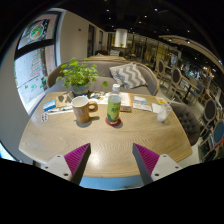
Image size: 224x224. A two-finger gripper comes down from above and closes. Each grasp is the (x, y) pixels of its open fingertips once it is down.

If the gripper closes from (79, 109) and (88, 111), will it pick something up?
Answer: No

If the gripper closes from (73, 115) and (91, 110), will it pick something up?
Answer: No

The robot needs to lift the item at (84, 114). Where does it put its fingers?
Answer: [[72, 111], [90, 107]]

